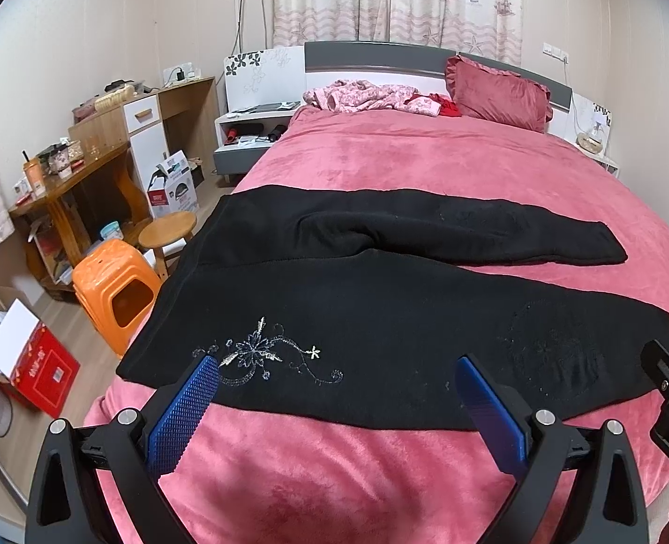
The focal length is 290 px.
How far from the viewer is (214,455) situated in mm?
184

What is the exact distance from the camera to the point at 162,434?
6.2 centimetres

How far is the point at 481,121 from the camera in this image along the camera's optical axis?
1.238 metres

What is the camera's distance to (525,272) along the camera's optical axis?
13.58 inches

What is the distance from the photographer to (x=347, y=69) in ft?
4.620

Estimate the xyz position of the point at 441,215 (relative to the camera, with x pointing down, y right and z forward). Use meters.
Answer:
(-0.089, 0.168, 0.424)

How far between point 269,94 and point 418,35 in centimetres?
100.4

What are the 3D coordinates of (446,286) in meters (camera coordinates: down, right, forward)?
(0.017, 0.128, 0.313)

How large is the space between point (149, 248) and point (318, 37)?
1516 millimetres

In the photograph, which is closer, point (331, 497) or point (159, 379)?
point (331, 497)

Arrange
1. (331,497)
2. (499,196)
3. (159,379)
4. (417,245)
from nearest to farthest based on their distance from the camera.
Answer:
(331,497)
(159,379)
(417,245)
(499,196)

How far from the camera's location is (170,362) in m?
0.247

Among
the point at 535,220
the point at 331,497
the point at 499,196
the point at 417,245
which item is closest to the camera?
the point at 331,497

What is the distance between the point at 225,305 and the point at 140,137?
128.7cm

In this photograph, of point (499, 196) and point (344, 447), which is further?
point (499, 196)

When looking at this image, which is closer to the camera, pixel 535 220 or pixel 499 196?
pixel 535 220

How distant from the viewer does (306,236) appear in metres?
0.366

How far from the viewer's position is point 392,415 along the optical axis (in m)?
0.212

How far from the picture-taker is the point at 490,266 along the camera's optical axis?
0.354 m

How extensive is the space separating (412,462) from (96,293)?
0.900m

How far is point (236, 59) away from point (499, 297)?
6.338 feet

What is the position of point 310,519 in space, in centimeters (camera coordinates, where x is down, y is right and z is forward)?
(17.6, -1.8, 14.8)

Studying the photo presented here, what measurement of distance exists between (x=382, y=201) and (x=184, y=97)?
181.8 cm
